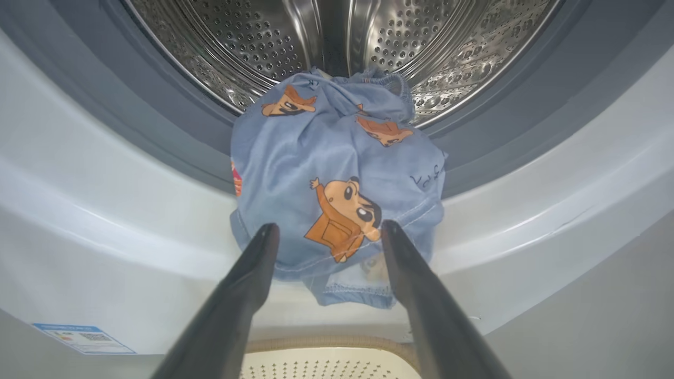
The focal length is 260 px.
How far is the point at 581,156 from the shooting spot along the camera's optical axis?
0.158 m

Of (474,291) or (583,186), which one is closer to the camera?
(583,186)

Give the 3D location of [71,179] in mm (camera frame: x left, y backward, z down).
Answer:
(157, -148, -2)

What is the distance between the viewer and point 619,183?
0.169m

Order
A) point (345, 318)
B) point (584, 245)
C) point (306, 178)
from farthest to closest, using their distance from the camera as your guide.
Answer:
point (345, 318), point (584, 245), point (306, 178)

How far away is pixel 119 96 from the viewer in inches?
4.94

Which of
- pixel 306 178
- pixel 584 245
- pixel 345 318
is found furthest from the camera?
pixel 345 318

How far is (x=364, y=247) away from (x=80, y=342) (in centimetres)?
37.4

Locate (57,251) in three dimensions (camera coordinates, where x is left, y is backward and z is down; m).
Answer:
(0.189, -0.168, 0.048)

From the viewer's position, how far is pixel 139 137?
0.137 metres

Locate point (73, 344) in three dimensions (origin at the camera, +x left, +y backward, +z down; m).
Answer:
(0.303, -0.281, 0.189)

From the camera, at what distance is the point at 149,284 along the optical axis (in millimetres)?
202

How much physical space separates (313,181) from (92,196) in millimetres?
142

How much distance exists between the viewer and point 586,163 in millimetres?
162

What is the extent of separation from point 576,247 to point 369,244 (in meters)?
0.188

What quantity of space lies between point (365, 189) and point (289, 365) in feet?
0.869

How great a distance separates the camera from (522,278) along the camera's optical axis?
0.753ft

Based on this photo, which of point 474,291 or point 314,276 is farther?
point 474,291

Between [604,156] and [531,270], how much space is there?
0.113m

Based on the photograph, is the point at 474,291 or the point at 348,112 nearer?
the point at 348,112

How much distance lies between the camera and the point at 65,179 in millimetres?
147

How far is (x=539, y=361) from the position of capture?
1.315ft

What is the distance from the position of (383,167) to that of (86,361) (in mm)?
447
